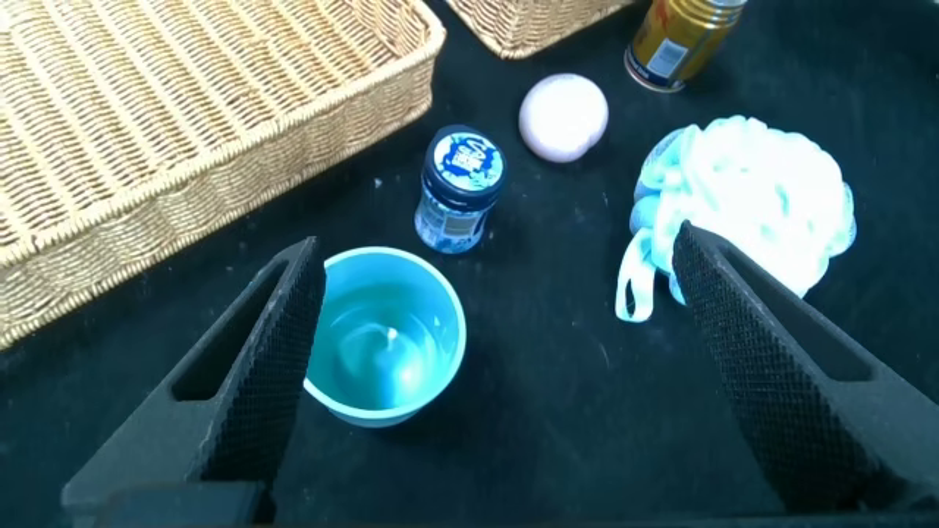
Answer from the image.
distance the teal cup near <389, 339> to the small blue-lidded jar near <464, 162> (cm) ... 12
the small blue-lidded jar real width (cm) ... 4
